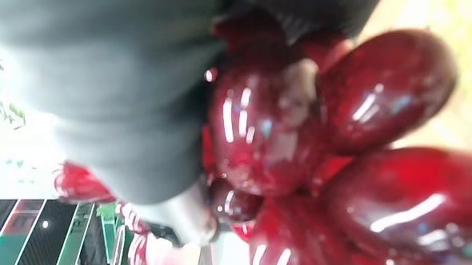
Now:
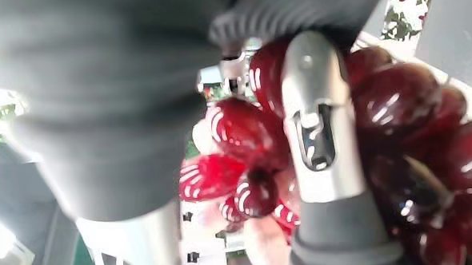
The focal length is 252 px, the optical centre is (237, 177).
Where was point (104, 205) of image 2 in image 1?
moved
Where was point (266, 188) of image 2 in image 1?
moved
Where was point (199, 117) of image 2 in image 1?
moved
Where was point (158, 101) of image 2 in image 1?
on the gripper
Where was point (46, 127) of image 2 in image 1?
moved
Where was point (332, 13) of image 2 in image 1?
moved
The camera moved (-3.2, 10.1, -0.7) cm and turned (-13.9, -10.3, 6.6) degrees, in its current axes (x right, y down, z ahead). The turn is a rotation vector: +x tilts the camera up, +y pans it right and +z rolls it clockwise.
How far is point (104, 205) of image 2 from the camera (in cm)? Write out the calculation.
Match in image 1: it moved, so can't triangulate
Estimated depth ~ 6.7 cm
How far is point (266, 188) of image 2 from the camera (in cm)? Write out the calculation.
Match in image 1: it moved, so can't triangulate
Estimated depth ~ 10.8 cm
